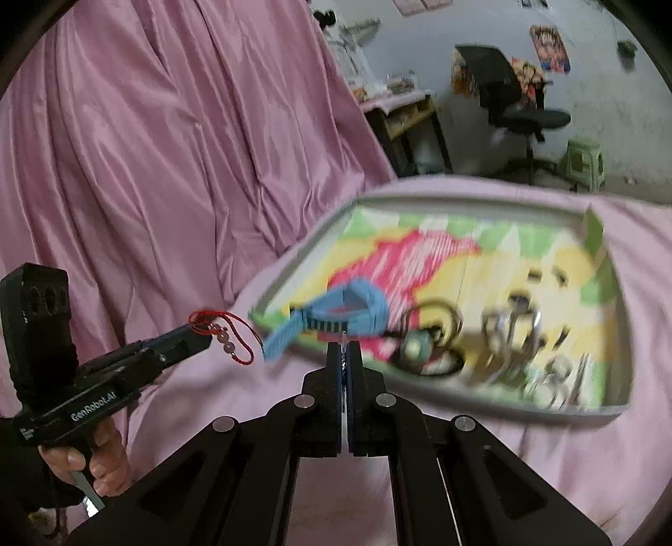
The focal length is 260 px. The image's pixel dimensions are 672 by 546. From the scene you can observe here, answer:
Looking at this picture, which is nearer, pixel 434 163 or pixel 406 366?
pixel 406 366

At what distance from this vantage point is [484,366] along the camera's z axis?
0.160 meters

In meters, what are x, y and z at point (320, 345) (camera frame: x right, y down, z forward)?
(-0.014, 0.049, 0.198)

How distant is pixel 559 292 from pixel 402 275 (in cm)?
16.5

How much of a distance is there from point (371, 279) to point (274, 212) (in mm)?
551

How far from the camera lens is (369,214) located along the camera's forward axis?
369 mm

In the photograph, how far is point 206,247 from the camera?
1.518 feet

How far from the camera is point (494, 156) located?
1.445 m

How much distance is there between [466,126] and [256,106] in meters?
1.500

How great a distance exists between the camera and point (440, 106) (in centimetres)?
142.2

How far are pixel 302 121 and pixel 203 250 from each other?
623mm

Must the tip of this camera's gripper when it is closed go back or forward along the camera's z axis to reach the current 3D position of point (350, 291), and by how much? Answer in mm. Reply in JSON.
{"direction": "forward", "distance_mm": 90}

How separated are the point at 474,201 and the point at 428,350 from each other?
0.721 ft

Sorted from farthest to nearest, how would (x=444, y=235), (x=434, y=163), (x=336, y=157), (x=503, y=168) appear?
1. (x=434, y=163)
2. (x=503, y=168)
3. (x=336, y=157)
4. (x=444, y=235)

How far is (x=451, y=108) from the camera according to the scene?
4.576ft

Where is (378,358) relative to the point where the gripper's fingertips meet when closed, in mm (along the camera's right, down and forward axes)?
(31, 24, 70)

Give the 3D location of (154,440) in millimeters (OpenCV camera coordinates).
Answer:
(-192, 165, 179)

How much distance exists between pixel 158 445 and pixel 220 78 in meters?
0.941

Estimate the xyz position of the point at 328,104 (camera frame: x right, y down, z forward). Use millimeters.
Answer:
(-33, -632, 758)

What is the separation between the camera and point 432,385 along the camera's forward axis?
144 millimetres

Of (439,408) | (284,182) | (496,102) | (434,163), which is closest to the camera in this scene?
(439,408)

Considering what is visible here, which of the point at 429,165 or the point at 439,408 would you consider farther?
the point at 429,165

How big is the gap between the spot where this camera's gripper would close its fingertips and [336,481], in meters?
0.093

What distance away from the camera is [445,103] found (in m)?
1.392

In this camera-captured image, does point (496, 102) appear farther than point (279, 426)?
Yes

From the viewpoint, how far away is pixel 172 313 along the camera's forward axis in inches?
16.37

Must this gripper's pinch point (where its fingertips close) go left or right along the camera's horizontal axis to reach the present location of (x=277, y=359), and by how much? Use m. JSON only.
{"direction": "left", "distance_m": 0.059}
